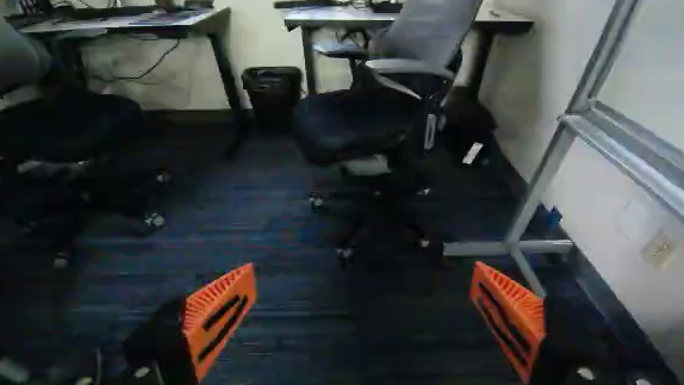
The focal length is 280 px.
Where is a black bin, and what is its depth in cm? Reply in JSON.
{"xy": [275, 89], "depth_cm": 185.8}
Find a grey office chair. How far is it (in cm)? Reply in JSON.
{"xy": [436, 10], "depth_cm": 87.6}
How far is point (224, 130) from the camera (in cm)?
208.2
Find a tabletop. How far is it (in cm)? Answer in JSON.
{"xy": [323, 14], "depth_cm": 145.6}
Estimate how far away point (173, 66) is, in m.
1.961
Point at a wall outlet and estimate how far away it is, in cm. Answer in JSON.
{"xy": [660, 250], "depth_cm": 83.7}
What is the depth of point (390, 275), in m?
1.167
